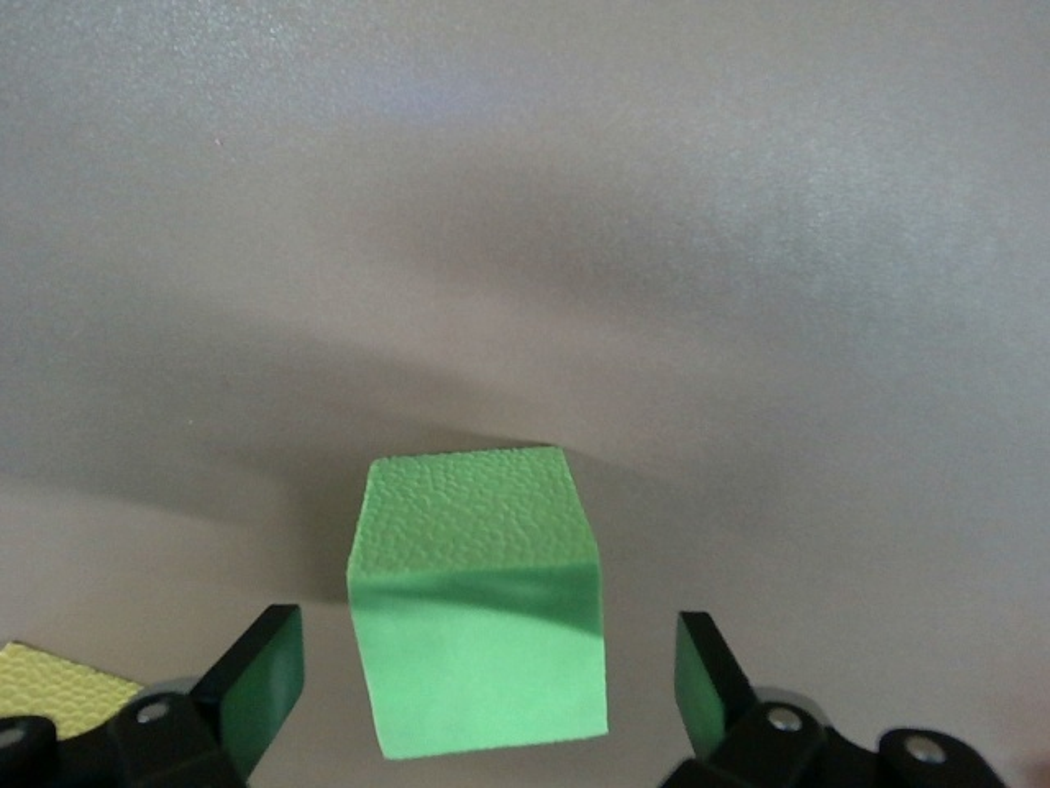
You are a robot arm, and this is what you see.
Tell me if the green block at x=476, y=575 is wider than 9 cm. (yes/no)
No.

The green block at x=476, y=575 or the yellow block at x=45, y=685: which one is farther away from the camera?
The yellow block.

